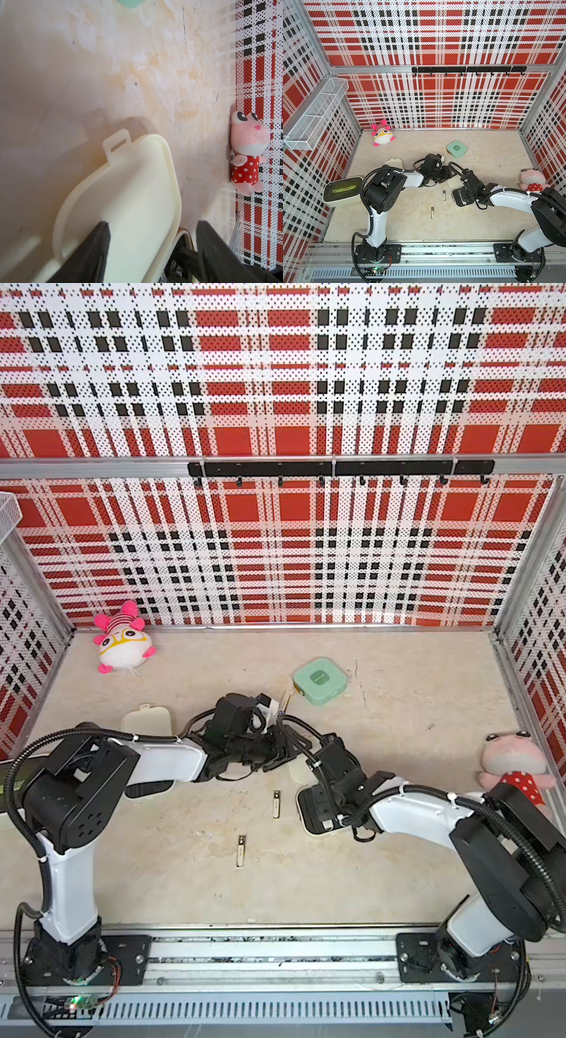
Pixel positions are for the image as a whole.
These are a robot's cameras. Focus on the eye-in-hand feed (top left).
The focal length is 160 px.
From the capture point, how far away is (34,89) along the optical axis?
8.0 centimetres

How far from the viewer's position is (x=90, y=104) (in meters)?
0.103

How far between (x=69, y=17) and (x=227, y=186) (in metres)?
0.456

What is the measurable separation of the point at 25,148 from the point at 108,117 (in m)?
0.051

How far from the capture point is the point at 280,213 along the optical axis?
1.652ft

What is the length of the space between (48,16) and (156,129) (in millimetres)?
108

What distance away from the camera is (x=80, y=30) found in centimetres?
9.6

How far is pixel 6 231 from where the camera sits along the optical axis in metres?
0.075

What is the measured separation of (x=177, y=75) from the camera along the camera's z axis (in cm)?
18.8

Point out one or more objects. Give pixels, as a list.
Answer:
- lid (138, 183)

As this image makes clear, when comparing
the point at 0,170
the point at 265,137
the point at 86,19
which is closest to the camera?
the point at 0,170

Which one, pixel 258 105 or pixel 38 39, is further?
pixel 258 105

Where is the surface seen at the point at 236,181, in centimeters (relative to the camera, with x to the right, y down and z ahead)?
(25.2, 9.9, 40.7)

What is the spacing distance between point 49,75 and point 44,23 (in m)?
0.024

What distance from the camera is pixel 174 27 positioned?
179mm

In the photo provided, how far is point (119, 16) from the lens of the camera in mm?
119

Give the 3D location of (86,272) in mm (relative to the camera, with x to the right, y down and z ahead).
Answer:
(-23, 51, 68)
